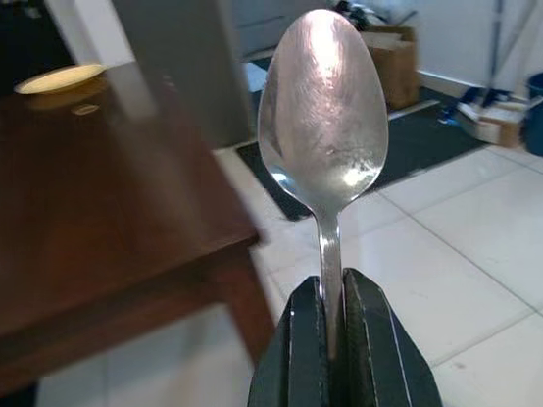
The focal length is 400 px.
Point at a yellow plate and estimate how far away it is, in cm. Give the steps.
Location: (70, 77)
Edges: (20, 93), (102, 65)
Apparent span = √((102 − 20)² + (93 − 65)²) = 87 px
Physical span ≈ 19.8 cm
Depth = focal length × physical span ÷ apparent span = 400 × 19.8 ÷ 87 = 91.0 cm
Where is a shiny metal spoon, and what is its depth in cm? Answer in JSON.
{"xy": [321, 120], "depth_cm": 11.9}
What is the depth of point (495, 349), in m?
0.921
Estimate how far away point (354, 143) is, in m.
0.119
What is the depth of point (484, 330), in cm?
96.4
